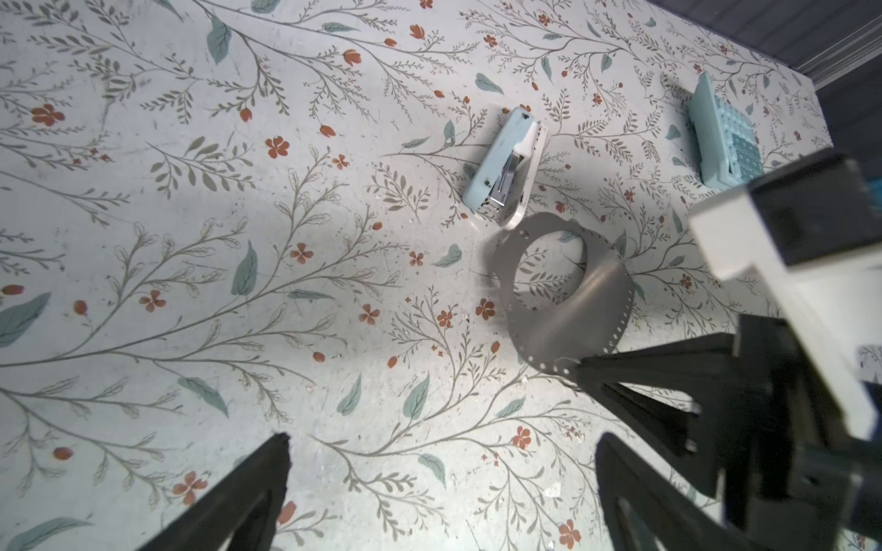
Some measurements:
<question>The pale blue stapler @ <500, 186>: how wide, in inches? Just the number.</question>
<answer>1.8</answer>
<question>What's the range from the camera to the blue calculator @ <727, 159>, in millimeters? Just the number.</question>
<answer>338</answer>
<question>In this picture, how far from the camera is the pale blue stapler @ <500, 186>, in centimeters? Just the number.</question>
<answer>25.6</answer>
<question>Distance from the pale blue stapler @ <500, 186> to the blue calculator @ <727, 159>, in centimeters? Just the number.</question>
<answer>28.0</answer>
